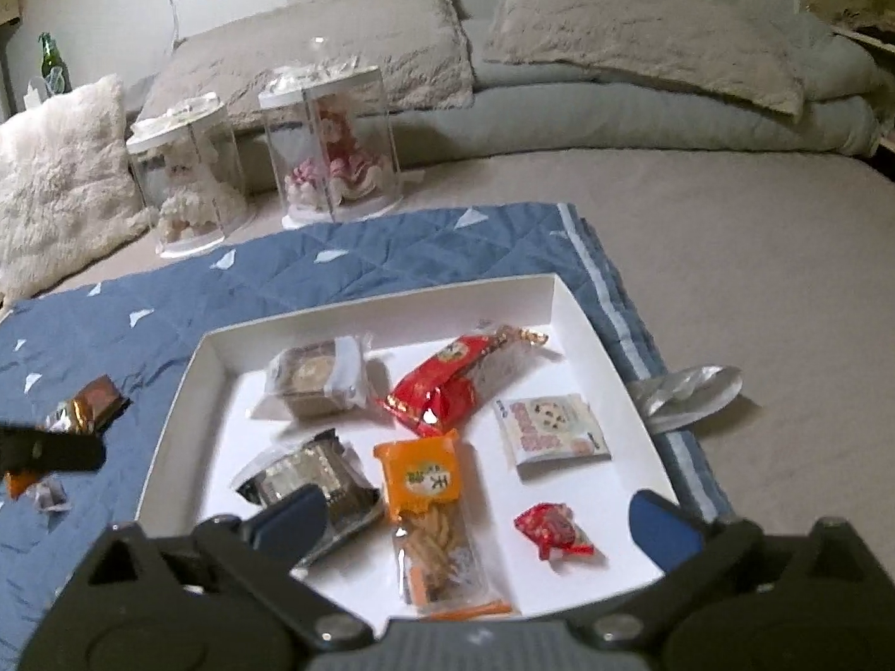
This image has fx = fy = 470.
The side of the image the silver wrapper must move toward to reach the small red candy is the left.
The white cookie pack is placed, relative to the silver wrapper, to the left in this shot.
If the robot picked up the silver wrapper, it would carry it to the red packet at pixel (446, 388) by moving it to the left in the frame.
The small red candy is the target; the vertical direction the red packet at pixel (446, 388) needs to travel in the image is down.
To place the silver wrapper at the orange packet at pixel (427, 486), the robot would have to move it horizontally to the left in the image.
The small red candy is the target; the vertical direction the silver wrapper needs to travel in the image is down.
